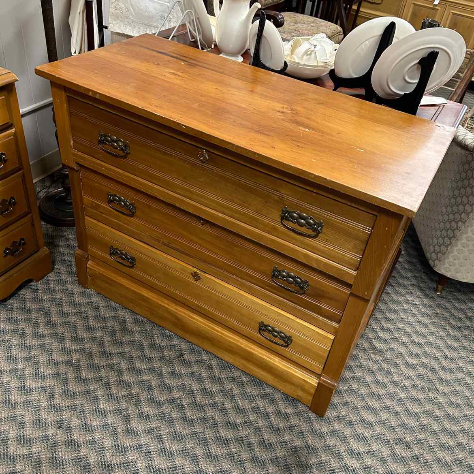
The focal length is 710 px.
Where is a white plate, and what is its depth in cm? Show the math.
Location: (407, 58)
Edges: (372, 84), (463, 39)
Apparent size = √((463 − 372)² + (84 − 39)²) = 102 px
True size ≈ 29.7 cm
Distance = focal length × true size / apparent size = 710 × 29.7 / 102 = 206.7 cm
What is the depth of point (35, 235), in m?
2.459
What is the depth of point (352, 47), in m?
2.181
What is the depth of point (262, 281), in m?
2.084
